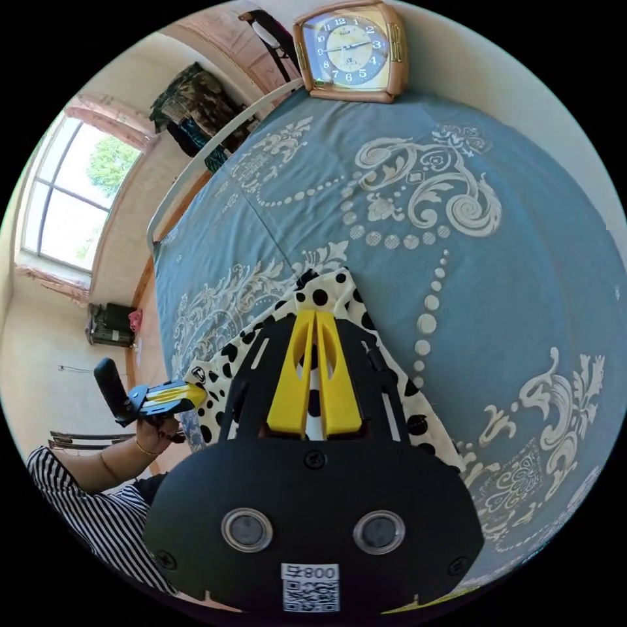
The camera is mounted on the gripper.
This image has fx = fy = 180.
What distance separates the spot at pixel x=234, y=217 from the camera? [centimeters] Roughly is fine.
34 cm
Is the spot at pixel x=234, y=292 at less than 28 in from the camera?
yes
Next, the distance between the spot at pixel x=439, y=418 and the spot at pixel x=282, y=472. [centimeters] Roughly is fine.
17 cm
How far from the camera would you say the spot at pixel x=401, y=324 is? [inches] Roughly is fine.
7 in
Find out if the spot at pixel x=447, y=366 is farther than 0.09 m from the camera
yes
